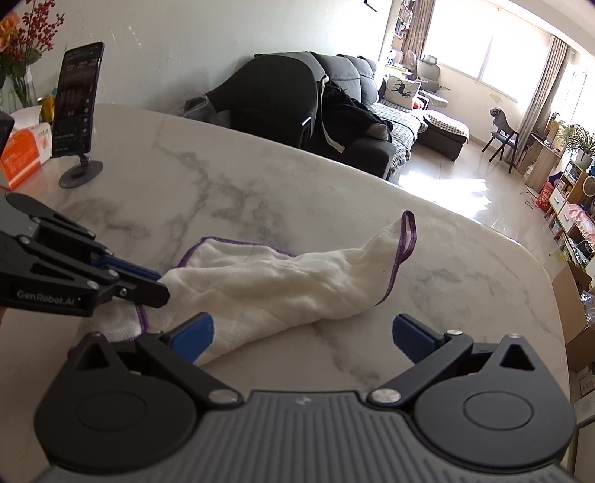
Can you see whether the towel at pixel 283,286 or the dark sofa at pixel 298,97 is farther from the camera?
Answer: the dark sofa
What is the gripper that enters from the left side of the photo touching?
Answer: A white cloth with purple edging
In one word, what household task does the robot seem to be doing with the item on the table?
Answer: Folding
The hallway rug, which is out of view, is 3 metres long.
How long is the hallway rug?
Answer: The hallway rug is 3 metres long.
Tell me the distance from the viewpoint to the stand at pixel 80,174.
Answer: I'd estimate 295 mm.
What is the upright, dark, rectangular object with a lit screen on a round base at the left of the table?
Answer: A phone on a stand
